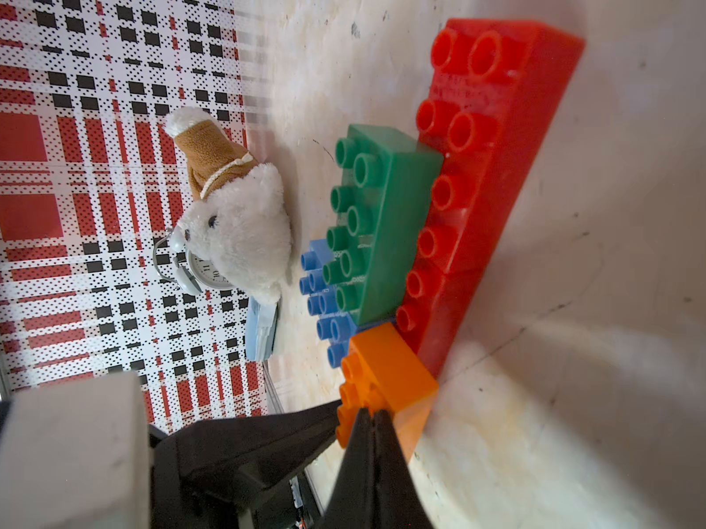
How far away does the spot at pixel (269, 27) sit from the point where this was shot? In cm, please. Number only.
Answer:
32.4
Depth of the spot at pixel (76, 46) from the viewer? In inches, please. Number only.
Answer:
19.5
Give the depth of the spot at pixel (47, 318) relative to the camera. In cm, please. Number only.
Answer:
54.0
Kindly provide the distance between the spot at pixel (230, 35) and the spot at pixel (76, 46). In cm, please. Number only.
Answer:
24.6
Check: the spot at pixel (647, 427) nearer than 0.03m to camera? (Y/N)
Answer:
N
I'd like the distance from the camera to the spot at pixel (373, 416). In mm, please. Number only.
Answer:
96
